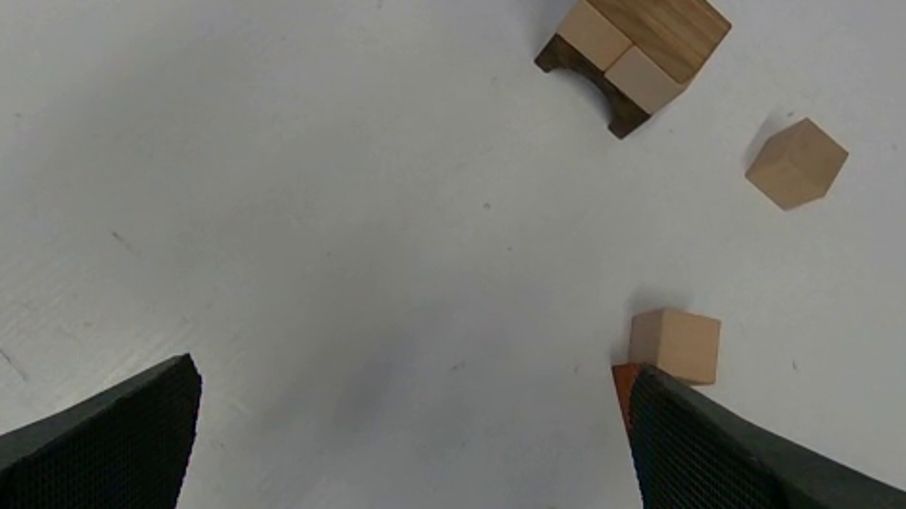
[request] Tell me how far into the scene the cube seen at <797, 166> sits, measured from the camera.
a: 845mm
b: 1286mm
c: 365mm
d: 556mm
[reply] c
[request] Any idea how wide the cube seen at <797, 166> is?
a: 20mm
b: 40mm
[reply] b
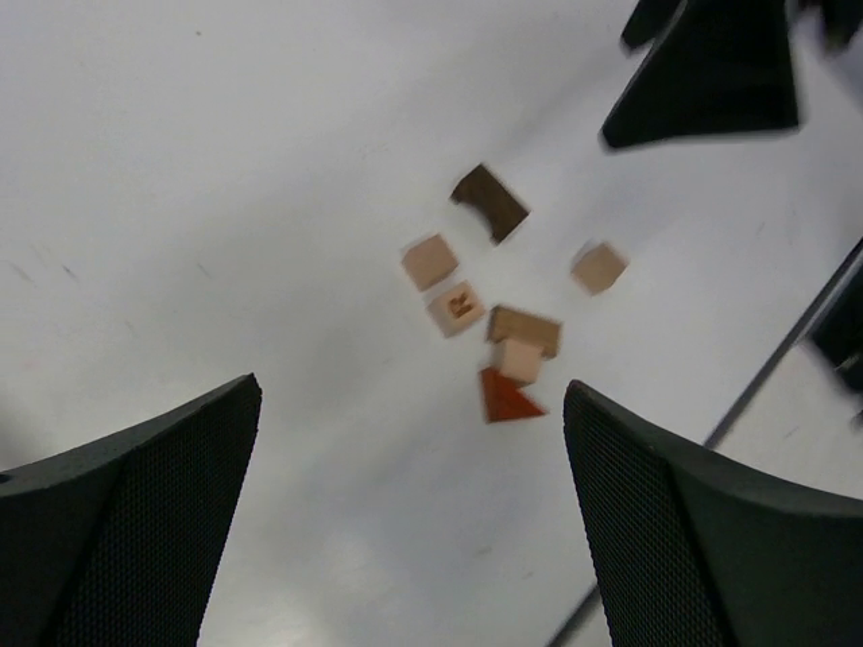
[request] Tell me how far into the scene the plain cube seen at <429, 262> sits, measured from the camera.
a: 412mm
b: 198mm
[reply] a
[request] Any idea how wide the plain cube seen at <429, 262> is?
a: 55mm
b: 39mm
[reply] b
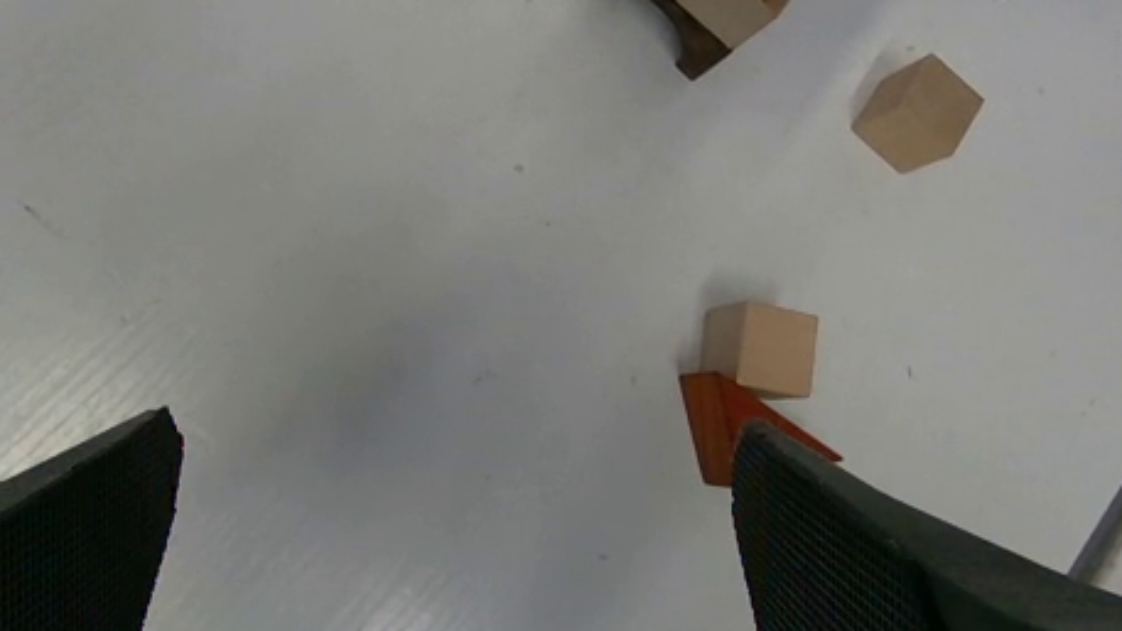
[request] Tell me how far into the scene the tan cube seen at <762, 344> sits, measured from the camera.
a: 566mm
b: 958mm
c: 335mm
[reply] c
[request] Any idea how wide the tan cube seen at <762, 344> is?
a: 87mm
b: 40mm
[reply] b
